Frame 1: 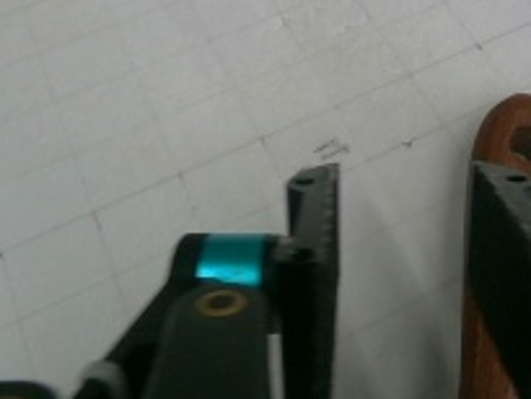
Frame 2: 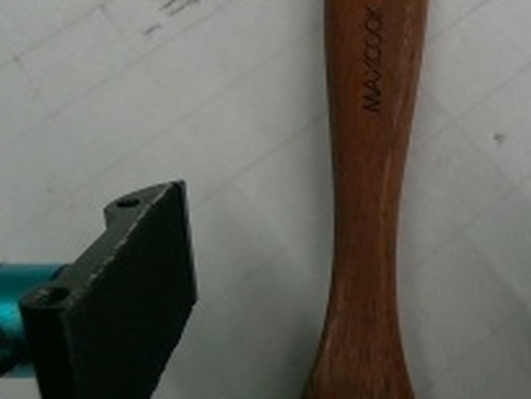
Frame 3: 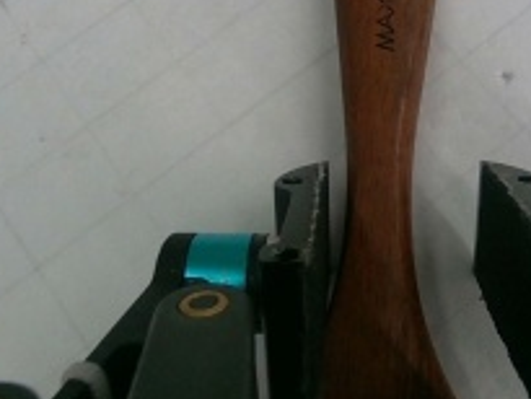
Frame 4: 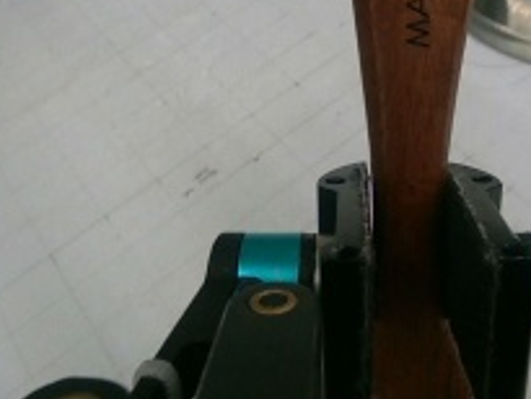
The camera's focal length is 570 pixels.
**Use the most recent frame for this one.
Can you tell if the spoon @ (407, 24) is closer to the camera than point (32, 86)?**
Yes

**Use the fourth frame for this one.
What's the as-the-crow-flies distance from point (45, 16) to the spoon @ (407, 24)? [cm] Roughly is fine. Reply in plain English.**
I'd say 28 centimeters.

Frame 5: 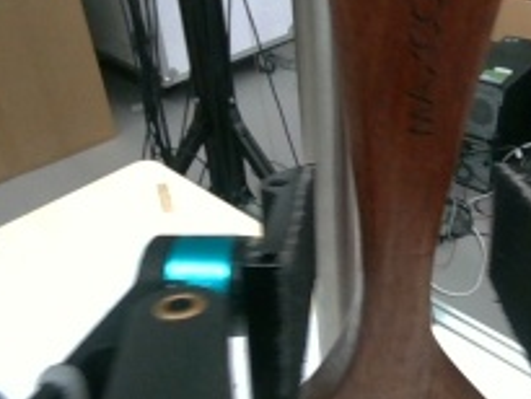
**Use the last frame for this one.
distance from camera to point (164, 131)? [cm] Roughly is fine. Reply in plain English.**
That's 159 centimeters.

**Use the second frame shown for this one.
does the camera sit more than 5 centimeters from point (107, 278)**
Yes

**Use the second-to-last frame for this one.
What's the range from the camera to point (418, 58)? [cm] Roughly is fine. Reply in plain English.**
I'd say 7 centimeters.

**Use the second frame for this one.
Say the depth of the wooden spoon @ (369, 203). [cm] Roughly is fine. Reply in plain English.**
Roughly 9 centimeters from the viewpoint.

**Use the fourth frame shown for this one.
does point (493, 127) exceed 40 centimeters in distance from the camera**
No

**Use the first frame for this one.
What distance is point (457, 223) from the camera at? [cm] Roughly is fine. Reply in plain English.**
The depth is 14 centimeters.

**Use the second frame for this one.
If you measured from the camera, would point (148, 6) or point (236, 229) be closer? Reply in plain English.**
That would be point (236, 229).

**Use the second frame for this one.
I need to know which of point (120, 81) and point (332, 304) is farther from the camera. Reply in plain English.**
Looks like point (120, 81).

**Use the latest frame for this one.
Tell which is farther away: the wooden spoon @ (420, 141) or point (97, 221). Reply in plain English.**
Point (97, 221) is deeper.

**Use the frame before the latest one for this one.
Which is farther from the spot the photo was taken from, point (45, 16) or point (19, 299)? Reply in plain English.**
Point (45, 16) is more distant.

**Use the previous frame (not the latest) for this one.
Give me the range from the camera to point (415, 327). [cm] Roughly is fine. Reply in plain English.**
Its depth is about 9 centimeters.

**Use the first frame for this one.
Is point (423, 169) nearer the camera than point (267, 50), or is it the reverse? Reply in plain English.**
Point (423, 169), it seems.

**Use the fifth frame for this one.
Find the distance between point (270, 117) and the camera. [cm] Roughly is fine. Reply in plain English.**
Estimated at 222 centimeters.

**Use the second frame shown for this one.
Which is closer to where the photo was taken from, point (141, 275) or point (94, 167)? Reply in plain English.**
Point (141, 275) sits closer.

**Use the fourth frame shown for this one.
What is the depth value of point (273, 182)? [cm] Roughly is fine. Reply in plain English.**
22 centimeters.

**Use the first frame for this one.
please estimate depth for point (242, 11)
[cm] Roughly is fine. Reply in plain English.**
It's about 18 centimeters away.

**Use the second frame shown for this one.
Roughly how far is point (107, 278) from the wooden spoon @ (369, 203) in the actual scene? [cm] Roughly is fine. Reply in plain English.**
Close to 4 centimeters.

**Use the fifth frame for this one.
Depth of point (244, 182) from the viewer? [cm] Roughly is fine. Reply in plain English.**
Close to 164 centimeters.

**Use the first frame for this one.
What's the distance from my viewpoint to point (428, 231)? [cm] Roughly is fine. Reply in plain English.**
14 centimeters from the camera.

